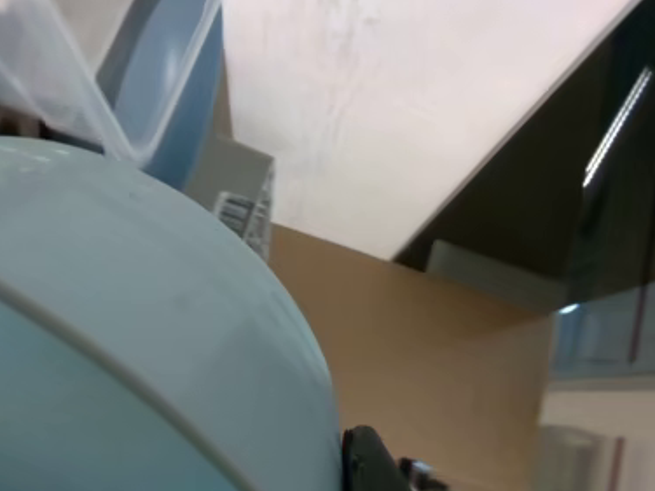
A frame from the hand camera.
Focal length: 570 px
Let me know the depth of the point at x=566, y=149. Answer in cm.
About 120.1 cm.
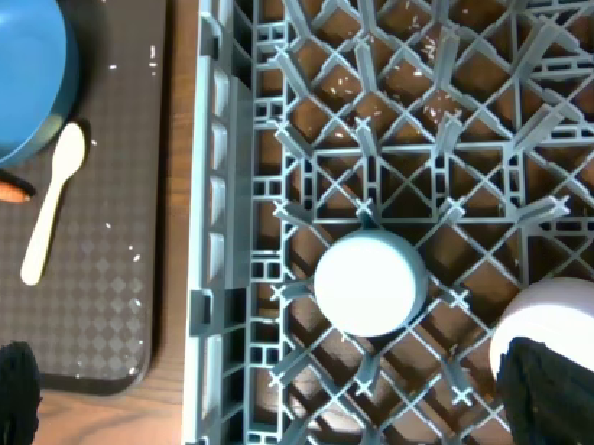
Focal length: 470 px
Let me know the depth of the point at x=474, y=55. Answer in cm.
About 36.7 cm.
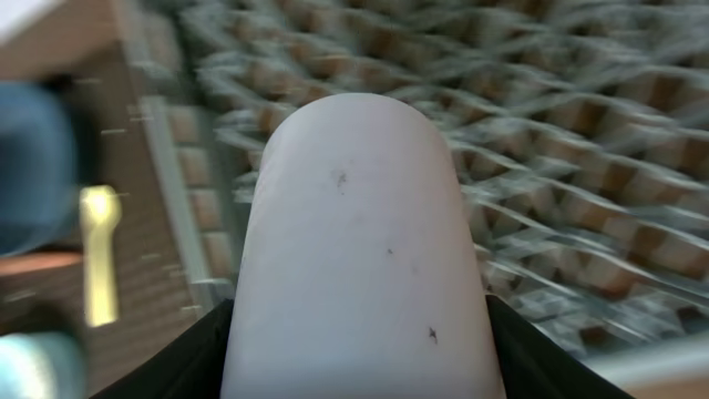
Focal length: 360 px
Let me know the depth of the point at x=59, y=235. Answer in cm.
About 43.2 cm.
